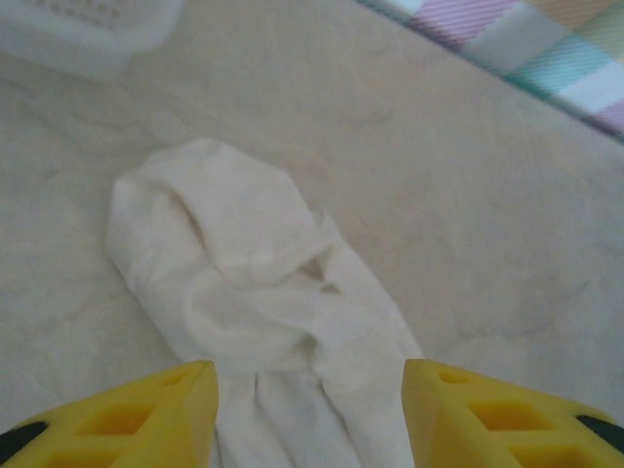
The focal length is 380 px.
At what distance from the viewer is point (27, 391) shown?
0.238 metres

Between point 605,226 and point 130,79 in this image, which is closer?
point 130,79

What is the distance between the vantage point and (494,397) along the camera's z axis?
71 millimetres

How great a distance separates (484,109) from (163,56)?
0.380 m

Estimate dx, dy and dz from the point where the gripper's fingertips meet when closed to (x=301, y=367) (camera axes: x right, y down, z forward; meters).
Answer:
(-0.004, 0.062, 0.190)

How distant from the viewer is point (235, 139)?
0.331 metres

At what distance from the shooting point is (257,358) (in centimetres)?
25.5

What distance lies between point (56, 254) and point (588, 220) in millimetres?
622

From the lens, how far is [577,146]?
0.551m

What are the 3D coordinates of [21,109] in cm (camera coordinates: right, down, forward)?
(-20.1, -8.9, 26.7)

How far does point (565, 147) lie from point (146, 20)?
56.4 centimetres

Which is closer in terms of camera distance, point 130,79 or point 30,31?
point 30,31

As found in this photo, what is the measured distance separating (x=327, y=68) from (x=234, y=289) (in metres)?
0.256

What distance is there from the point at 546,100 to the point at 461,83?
179mm

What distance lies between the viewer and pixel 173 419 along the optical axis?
0.066m

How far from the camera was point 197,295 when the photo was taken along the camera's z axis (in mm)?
243

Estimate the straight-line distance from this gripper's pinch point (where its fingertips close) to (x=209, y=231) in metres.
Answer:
0.183

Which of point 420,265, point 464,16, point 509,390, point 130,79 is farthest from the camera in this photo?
point 464,16

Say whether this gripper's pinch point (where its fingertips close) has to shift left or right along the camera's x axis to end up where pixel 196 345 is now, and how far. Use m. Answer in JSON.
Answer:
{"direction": "left", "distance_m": 0.069}

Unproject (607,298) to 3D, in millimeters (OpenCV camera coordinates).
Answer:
(405, 85, 509)

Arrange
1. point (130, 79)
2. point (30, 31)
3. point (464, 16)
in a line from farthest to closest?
1. point (464, 16)
2. point (130, 79)
3. point (30, 31)

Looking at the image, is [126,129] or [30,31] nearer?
[30,31]

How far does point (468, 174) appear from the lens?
17.46 inches

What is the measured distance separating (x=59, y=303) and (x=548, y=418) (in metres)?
0.281

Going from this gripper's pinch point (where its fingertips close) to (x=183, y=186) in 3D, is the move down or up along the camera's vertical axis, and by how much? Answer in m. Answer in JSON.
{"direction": "up", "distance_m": 0.070}

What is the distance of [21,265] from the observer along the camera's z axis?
0.249m

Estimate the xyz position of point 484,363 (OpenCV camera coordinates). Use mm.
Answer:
(185, 133, 396)
